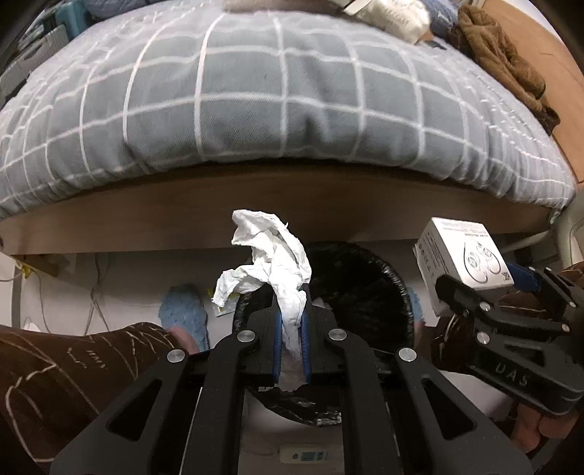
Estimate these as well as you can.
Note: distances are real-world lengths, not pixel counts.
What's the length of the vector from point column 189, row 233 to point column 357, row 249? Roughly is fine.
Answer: Around 25 cm.
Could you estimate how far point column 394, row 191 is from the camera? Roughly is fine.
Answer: Around 22 cm.
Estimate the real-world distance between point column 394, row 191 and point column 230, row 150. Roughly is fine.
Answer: Around 18 cm.
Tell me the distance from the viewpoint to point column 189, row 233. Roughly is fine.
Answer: Around 27 cm.
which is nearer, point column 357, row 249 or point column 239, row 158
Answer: Point column 239, row 158.
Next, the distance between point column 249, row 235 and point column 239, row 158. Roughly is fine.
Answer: Around 5 cm.
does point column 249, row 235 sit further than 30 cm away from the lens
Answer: No.
